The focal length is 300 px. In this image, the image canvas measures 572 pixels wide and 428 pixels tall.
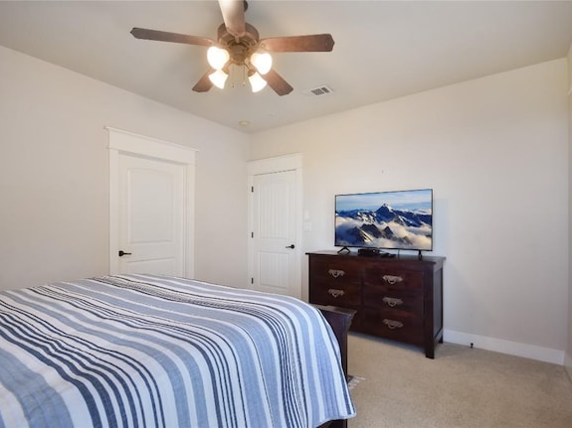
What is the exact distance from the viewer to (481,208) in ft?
9.04

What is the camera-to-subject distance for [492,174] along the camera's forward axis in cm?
271

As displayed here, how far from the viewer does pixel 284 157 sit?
4.13 metres

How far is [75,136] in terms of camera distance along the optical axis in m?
2.78

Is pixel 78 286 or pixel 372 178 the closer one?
pixel 78 286

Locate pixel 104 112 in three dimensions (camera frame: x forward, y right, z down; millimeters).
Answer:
(2980, -1781, -1001)

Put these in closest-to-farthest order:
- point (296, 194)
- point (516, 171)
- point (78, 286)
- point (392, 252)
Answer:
point (78, 286) < point (516, 171) < point (392, 252) < point (296, 194)

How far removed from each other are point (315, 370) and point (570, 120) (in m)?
2.78

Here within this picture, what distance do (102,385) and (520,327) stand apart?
3162 millimetres

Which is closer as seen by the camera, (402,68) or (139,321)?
(139,321)

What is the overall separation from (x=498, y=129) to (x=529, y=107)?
27cm

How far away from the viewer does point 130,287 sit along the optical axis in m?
1.83

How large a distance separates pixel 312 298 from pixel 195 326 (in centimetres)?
233

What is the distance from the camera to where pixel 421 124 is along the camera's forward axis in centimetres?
309

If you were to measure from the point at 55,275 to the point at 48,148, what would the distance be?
111cm

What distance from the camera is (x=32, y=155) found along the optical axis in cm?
254

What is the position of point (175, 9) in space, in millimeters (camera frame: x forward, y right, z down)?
(1936, -709, -1321)

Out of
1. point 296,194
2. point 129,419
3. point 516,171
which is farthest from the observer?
point 296,194

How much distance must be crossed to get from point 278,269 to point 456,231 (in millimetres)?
2291

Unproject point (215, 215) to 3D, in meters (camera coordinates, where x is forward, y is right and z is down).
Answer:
(4.03, -0.95, 0.03)

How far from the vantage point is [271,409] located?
3.56ft

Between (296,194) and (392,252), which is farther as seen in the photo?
(296,194)

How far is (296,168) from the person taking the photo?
158 inches
